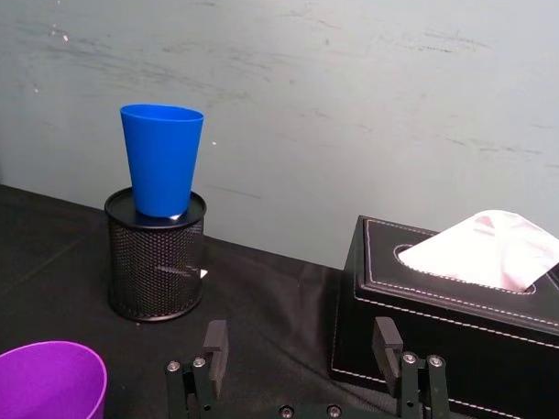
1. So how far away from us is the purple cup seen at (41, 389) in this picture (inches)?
7.5
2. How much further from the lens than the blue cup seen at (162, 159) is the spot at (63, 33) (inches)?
16.6
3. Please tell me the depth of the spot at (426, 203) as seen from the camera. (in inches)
25.6
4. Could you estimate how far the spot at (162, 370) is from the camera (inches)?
10.7
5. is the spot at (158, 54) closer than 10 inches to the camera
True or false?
False.
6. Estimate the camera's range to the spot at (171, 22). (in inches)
25.0
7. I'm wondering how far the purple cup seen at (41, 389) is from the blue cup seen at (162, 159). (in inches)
6.4
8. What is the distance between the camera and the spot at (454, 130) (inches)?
23.3
